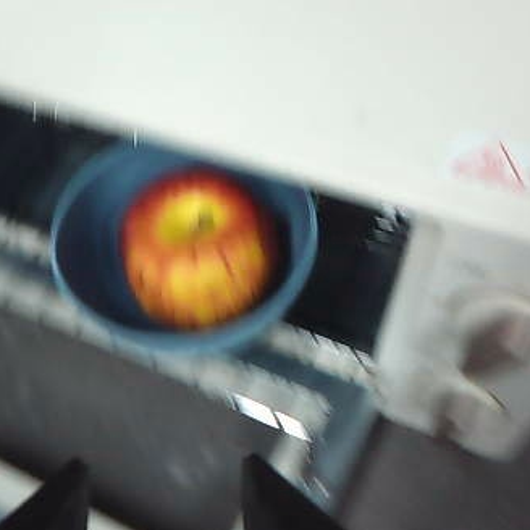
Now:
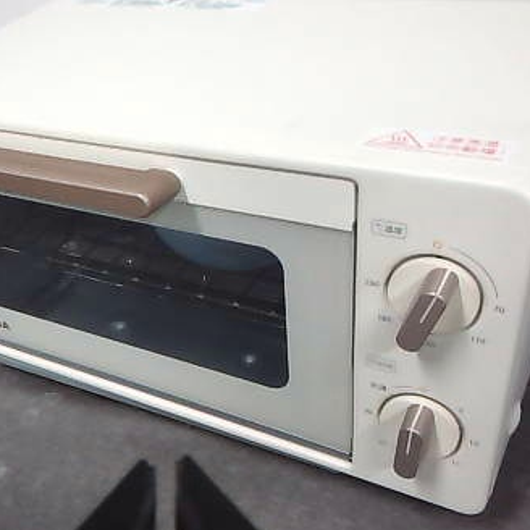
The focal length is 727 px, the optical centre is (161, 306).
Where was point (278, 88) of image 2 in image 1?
[334, 36]
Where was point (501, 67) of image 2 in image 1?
out of view
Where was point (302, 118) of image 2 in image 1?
[370, 107]
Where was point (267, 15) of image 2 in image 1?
out of view
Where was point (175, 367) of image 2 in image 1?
hidden
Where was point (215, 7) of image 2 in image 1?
out of view
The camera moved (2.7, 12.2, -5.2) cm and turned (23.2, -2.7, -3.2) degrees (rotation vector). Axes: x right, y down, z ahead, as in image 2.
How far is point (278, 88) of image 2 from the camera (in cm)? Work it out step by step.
Same point in image 1: (334, 36)
Lens distortion: small
Without the rotation = (334, 36) rotated by (-23.2, 2.7, 3.2) degrees = (366, 351)
Disparity in y = 351 - 88 = 263 px
Pixels from centre = 351 - 306 = 45 px
Depth = (focal length * move down - pixels from centre * move ahead) / disparity = (727 * 12.2 - 45 * (-5.2)) / 263 = (8869.4 - (-234)) / 263 = 9103.4 / 263 = 34.6 cm
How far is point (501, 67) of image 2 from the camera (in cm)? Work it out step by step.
Same point in image 1: out of view, so can't triangulate
Estimated depth ~ 32.9 cm
